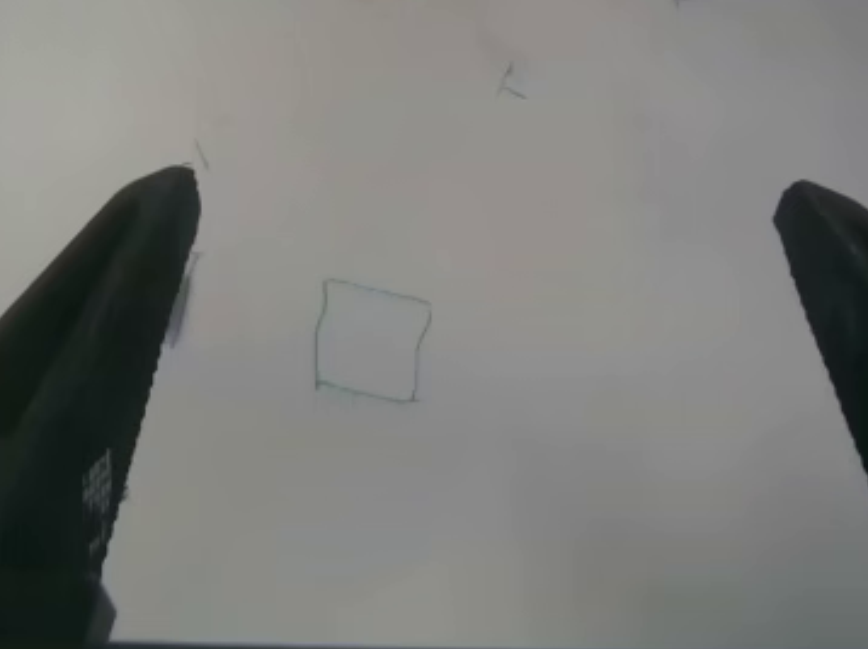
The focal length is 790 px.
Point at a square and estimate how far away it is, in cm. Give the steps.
Location: (374, 323)
Opposite edges: (361, 393), (379, 288)
Size in pixels = sqrt((379 - 361)^2 + (393 - 288)^2) = 107 px
True size ≈ 4.8 cm
Depth = focal length * true size / size in pixels = 790 * 4.8 / 107 = 35.4 cm
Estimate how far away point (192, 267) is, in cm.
35.7
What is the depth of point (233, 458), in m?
0.351
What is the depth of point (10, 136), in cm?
35.7
